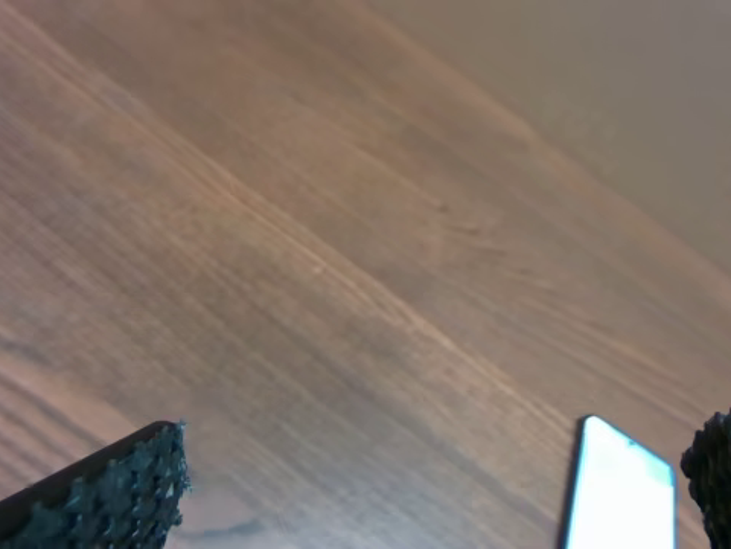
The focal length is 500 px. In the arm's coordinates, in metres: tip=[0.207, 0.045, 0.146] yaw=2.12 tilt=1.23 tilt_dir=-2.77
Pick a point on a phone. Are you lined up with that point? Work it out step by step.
Phone: at (622, 505)
Going straight down, the gripper lands: below the picture
Offset right in the picture ≈ 0.218 m
Offset up in the picture ≈ 0.061 m
Picture right, in the arm's axes = (cos(yaw), sin(yaw)) = (cos(2.12), sin(2.12)) = (-0.522, 0.853)
Picture up, in the arm's axes = (-sin(yaw), cos(yaw)) = (-0.853, -0.522)
Move = offset right * picture right + offset up * picture up = 0.218 * (-0.522, 0.853) + 0.061 * (-0.853, -0.522) = (-0.166, 0.154) m
Target = tip + move = (0.207, 0.045) + (-0.166, 0.154) = (0.041, 0.199) m
Length of the move = sqrt((-0.166)^2 + 0.154^2) = 0.226 m
Lined up (within 0.02 m)? 0.226 >= 0.02, so no
